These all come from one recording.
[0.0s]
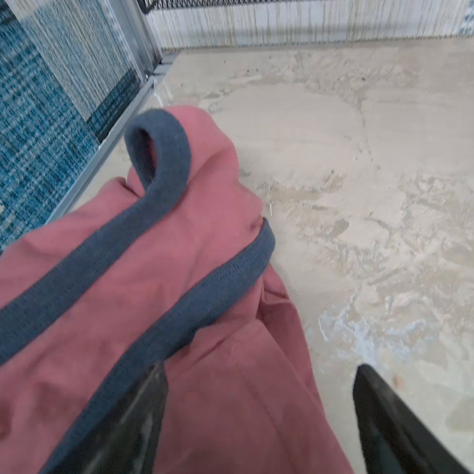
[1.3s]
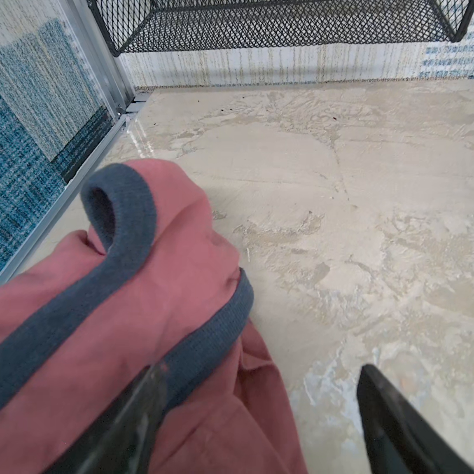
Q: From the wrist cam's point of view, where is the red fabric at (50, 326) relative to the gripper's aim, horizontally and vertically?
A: left: 7.9 centimetres, up: 0.6 centimetres
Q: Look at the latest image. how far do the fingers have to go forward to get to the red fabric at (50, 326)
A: 1.8 centimetres
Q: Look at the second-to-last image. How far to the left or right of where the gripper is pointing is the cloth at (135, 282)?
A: left: 5.8 centimetres
